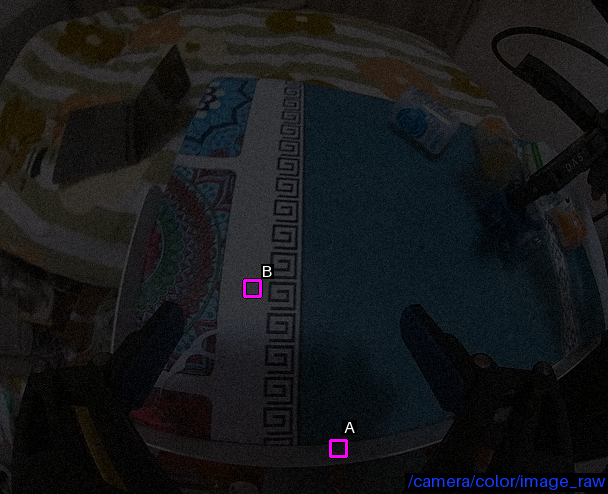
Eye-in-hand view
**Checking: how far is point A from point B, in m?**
0.143 m

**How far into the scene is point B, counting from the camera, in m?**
0.197 m

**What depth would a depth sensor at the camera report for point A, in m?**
0.148 m

